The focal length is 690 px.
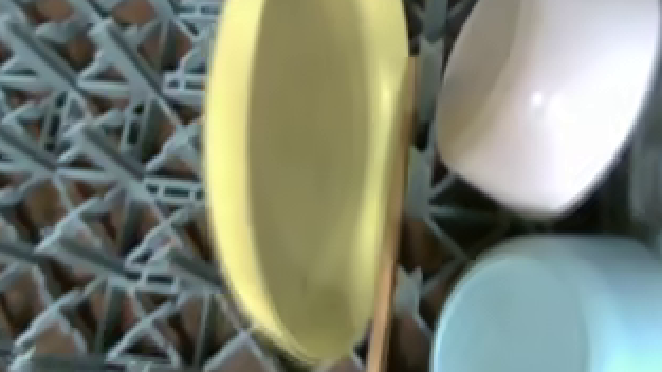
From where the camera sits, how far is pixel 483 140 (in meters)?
0.281

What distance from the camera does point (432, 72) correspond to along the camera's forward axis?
32.1cm

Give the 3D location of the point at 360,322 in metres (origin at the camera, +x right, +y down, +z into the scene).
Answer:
(0.013, 0.061, 0.305)

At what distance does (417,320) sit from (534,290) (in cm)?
9.7

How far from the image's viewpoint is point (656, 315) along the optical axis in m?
0.242

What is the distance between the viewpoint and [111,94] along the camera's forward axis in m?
0.404

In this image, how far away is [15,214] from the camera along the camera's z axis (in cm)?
39.1

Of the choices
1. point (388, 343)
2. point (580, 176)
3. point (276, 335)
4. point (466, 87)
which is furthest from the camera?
point (388, 343)

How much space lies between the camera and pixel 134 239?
38.2 cm

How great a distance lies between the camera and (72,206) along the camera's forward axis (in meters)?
0.384

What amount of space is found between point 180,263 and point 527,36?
0.693ft

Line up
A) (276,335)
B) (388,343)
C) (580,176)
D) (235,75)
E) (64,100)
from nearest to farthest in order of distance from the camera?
(235,75) < (276,335) < (580,176) < (388,343) < (64,100)

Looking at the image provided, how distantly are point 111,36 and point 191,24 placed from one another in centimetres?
6.4

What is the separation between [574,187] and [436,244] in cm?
10.3

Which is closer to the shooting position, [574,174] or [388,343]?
[574,174]

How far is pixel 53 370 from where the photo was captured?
1.164 feet

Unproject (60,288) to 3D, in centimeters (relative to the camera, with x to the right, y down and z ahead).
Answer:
(-15.1, 5.7, 37.6)

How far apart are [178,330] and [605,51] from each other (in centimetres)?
24.6

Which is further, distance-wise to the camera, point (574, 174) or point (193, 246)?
point (193, 246)

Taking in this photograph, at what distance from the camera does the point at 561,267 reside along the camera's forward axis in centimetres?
25.7

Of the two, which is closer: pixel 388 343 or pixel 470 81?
pixel 470 81

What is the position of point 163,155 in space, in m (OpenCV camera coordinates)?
(-0.095, -0.017, 0.389)
